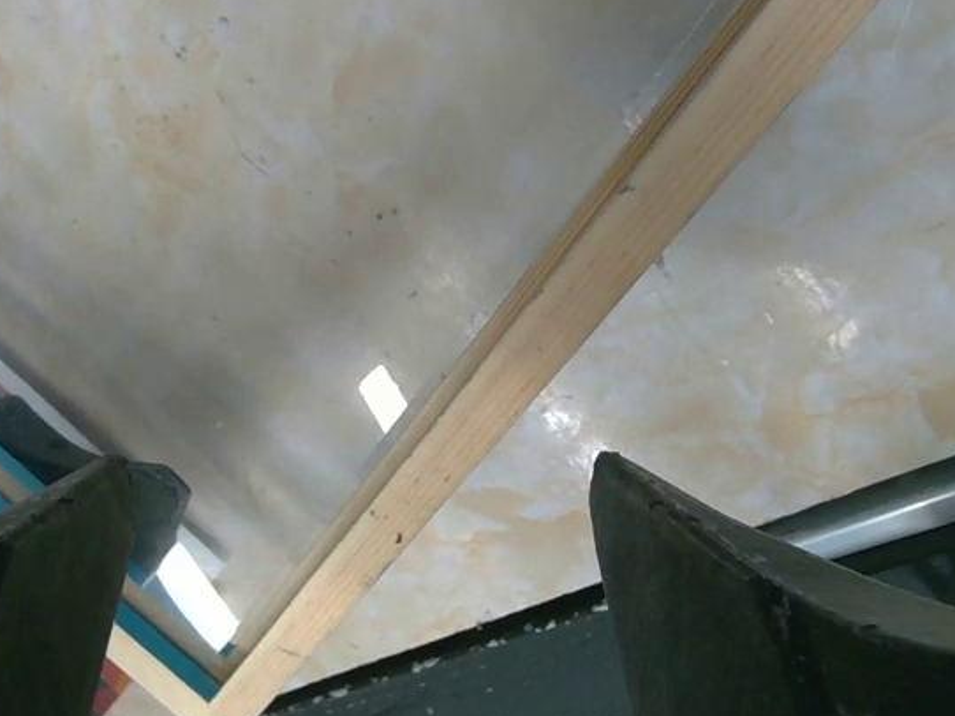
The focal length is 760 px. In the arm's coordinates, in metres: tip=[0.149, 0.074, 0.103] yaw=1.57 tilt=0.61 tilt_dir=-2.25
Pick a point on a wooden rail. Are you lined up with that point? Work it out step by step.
Wooden rail: at (622, 235)
Spot straight below the gripper: (523, 294)
Error right in the picture ~ 0.034 m
Error up in the picture ~ 0.039 m
Picture right, in the arm's axes = (cos(yaw), sin(yaw)) = (cos(1.57), sin(1.57)) = (0.001, 1.000)
Picture up, in the arm's axes = (-sin(yaw), cos(yaw)) = (-1.000, 0.001)
Move = error right * picture right + error up * picture up = 0.034 * (0.001, 1.000) + 0.039 * (-1.000, 0.001) = (-0.039, 0.034) m
New position = tip + move = (0.149, 0.074) + (-0.039, 0.034) = (0.110, 0.108) m
Length of the move = sqrt((-0.039)**2 + 0.034**2) = 0.052 m
Lined up (within 0.02 m)? 0.052 >= 0.02, so no
